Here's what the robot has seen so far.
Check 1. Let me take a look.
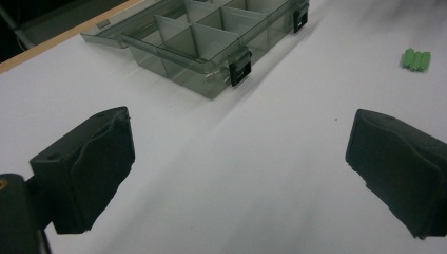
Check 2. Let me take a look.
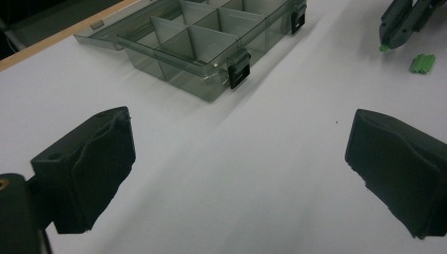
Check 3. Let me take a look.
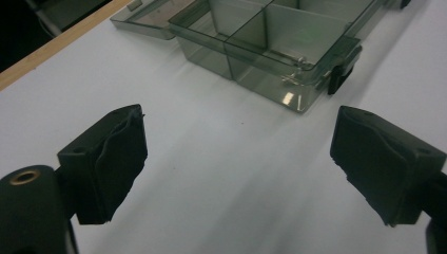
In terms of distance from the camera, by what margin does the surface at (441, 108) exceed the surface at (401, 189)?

7.6 cm

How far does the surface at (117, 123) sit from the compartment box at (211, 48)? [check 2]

17.6 cm

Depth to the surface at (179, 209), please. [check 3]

13.9 cm

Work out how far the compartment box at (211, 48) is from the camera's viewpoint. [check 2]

23.3 cm

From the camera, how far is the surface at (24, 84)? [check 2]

28.3 cm

